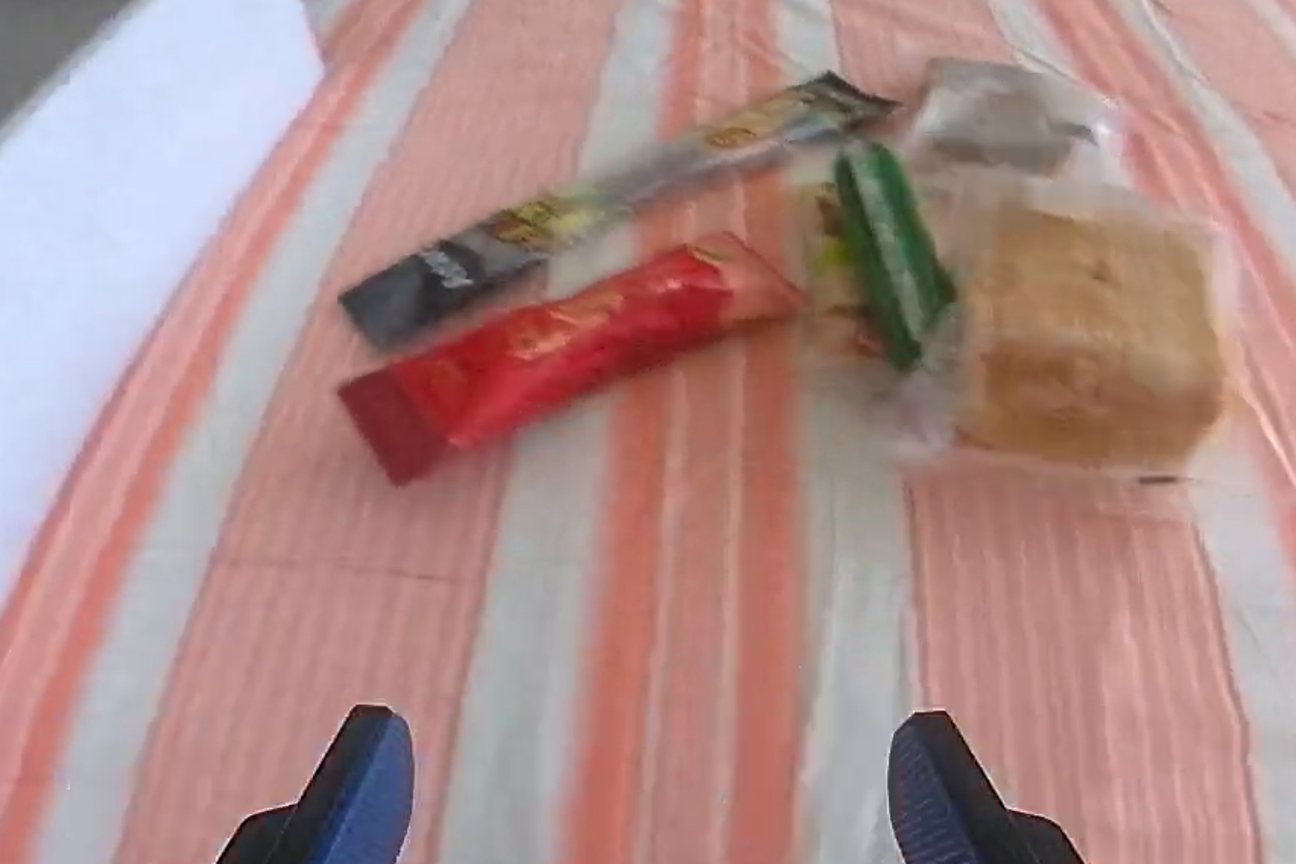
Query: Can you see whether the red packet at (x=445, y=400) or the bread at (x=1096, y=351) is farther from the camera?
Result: red packet
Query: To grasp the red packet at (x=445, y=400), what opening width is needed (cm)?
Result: 2.4
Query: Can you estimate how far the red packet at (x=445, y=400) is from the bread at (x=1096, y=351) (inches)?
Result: 5.9
